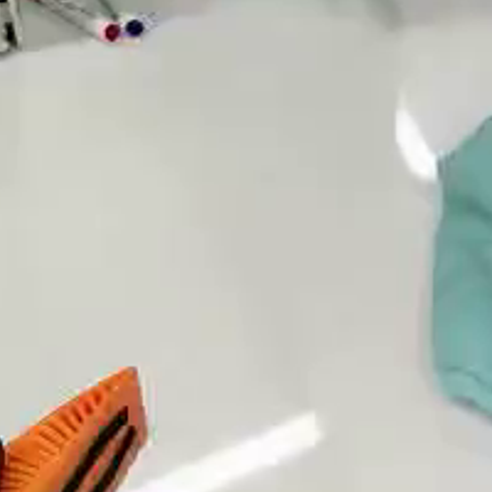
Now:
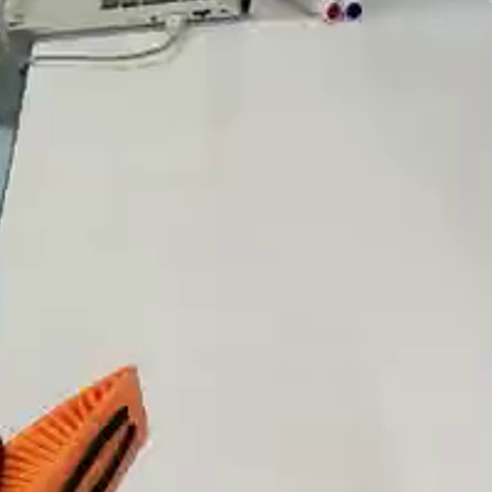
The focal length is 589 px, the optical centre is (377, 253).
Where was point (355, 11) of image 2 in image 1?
[135, 29]
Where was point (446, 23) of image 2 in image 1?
[239, 20]
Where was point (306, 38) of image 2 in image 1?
[85, 69]
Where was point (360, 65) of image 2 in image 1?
[146, 97]
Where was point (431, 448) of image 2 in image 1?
out of view
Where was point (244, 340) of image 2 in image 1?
hidden
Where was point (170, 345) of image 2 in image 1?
out of view
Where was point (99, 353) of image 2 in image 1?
out of view
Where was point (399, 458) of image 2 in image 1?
out of view
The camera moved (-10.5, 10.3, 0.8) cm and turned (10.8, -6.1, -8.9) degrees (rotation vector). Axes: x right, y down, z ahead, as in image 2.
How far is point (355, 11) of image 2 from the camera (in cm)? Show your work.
Match in image 1: (135, 29)
Lens distortion: small
Corrected for the turn = (135, 29) rotated by (-10.8, 6.1, 8.9) degrees = (242, 127)
Disparity in y = 127 - 11 = 116 px
Pixels from centre = 127 - 253 = -126 px
Depth = (focal length * move down - pixels from centre * move ahead) / disparity = (589 * 10.3 - (-126) * 0.8) / 116 = (6066.7 - (-100.8)) / 116 = 6167.5 / 116 = 53.2 cm
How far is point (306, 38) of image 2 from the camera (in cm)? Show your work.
Match in image 1: (85, 69)
Lens distortion: small
Corrected for the turn = (85, 69) rotated by (-10.8, 6.1, 8.9) degrees = (191, 156)
Disparity in y = 156 - 38 = 118 px
Pixels from centre = 156 - 253 = -97 px
Depth = (focal length * move down - pixels from centre * move ahead) / disparity = (589 * 10.3 - (-97) * 0.8) / 118 = (6066.7 - (-77.6)) / 118 = 6144.3 / 118 = 52.1 cm
